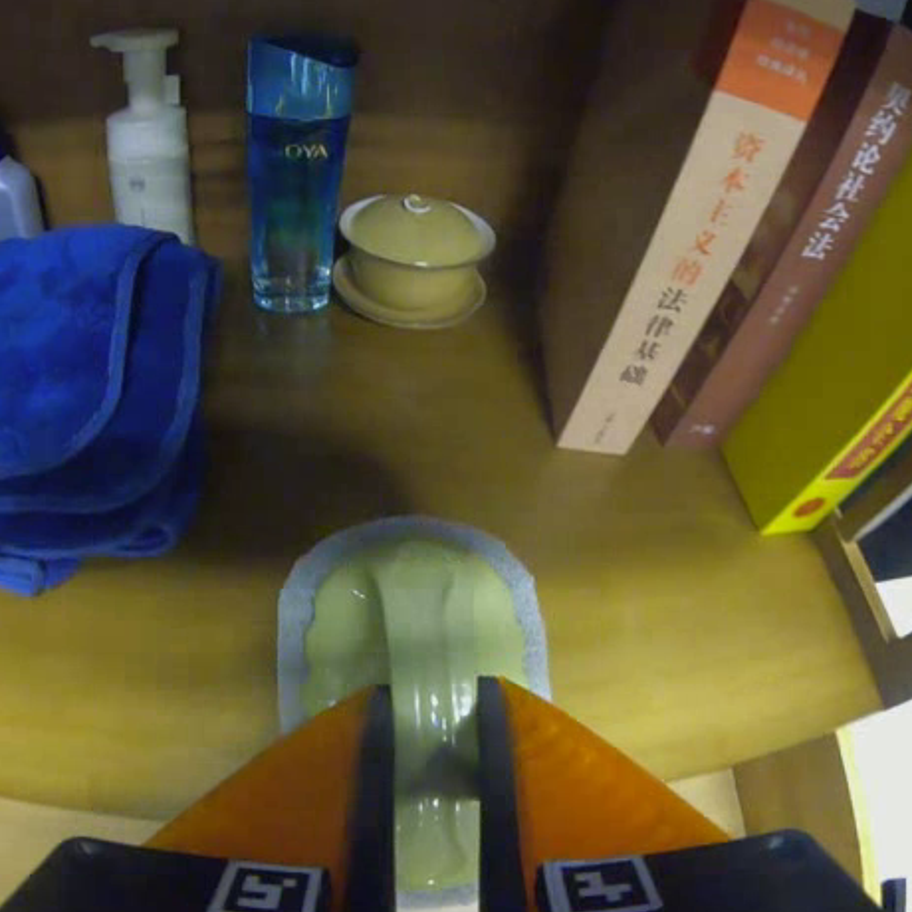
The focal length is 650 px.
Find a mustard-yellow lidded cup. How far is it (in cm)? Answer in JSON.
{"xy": [413, 250], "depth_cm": 30.3}
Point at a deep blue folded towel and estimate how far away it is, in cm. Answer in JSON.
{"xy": [16, 397], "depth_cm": 20.1}
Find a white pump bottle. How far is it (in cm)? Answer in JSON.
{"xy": [147, 143], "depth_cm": 26.9}
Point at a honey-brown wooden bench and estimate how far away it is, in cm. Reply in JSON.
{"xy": [94, 653], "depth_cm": 20.4}
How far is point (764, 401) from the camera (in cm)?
28.9
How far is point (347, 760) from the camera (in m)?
0.105
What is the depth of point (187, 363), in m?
0.231
